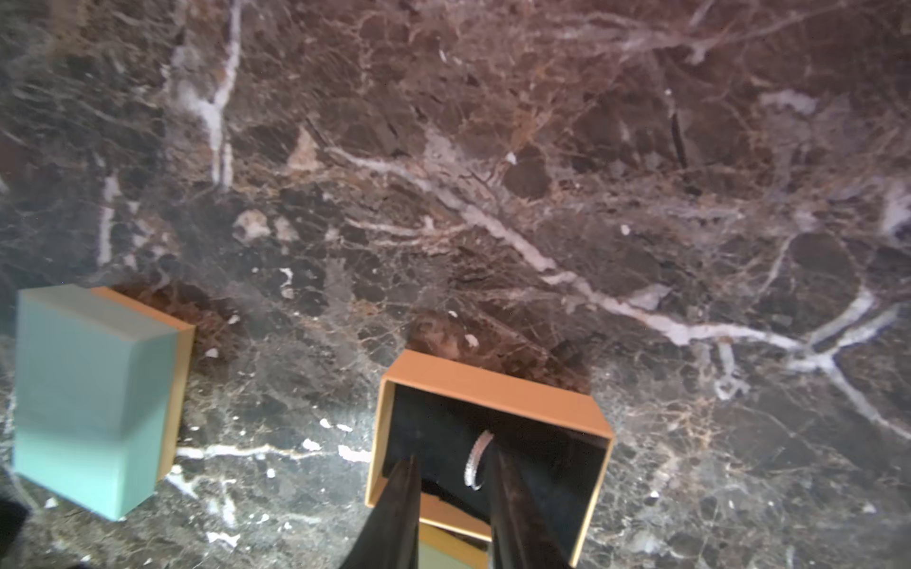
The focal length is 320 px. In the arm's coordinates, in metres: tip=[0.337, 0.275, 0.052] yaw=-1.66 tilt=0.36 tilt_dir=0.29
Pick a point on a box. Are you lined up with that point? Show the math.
Box: at (444, 399)
Going straight down, the gripper lands at: (460, 438)
Gap right in the picture ≈ -0.005 m
Gap up in the picture ≈ 0.013 m
Picture right, in the arm's axes = (cos(yaw), sin(yaw)) = (cos(-1.66), sin(-1.66)) = (-0.089, -0.996)
Picture up, in the arm's axes = (-sin(yaw), cos(yaw)) = (0.996, -0.089)
Move = gap right × picture right + gap up × picture up = -0.005 × (-0.089, -0.996) + 0.013 × (0.996, -0.089) = (0.013, 0.004) m
Goal = tip + move = (0.337, 0.275) + (0.013, 0.004) = (0.350, 0.279) m
Length of the move = √(0.013² + 0.004²) = 0.014 m
Lined up (within 0.02 m)? 0.014 < 0.02, so yes
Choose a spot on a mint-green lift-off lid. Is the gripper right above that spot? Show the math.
Mint-green lift-off lid: at (93, 352)
Going straight down, the gripper lands at: (460, 438)
Gap right in the picture ≈ -0.137 m
Gap up in the picture ≈ 0.025 m
Picture right, in the arm's axes = (cos(yaw), sin(yaw)) = (cos(-1.66), sin(-1.66)) = (-0.089, -0.996)
Picture up, in the arm's axes = (-sin(yaw), cos(yaw)) = (0.996, -0.089)
Move = gap right × picture right + gap up × picture up = -0.137 × (-0.089, -0.996) + 0.025 × (0.996, -0.089) = (0.037, 0.134) m
Goal = tip + move = (0.337, 0.275) + (0.037, 0.134) = (0.374, 0.409) m
Length of the move = √(0.037² + 0.134²) = 0.139 m
Lined up (within 0.02 m)? 0.139 ≥ 0.02, so no
